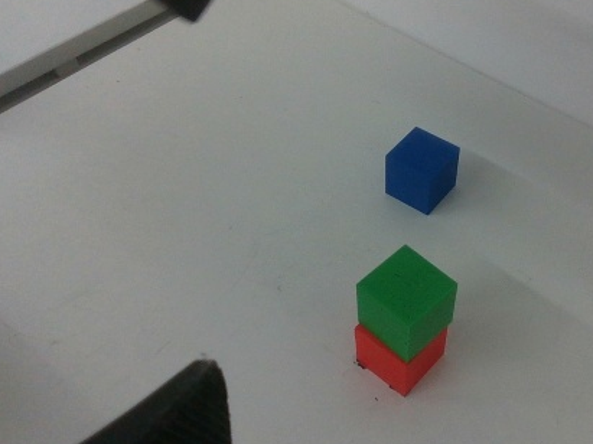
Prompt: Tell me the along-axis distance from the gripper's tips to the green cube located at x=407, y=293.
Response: about 294 millimeters

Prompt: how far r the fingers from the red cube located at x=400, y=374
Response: about 366 millimeters

